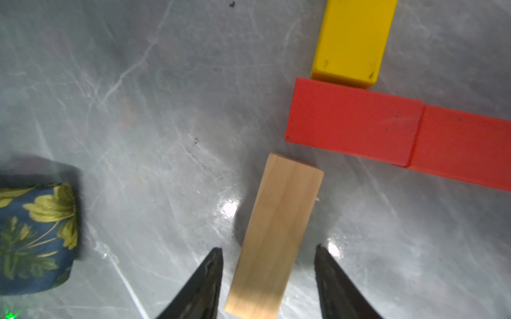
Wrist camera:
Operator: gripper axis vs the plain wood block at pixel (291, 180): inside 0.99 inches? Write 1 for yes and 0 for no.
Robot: 0
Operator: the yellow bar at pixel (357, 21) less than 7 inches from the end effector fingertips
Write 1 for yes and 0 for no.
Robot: 1
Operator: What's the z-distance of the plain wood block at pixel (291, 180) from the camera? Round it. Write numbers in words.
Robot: four inches
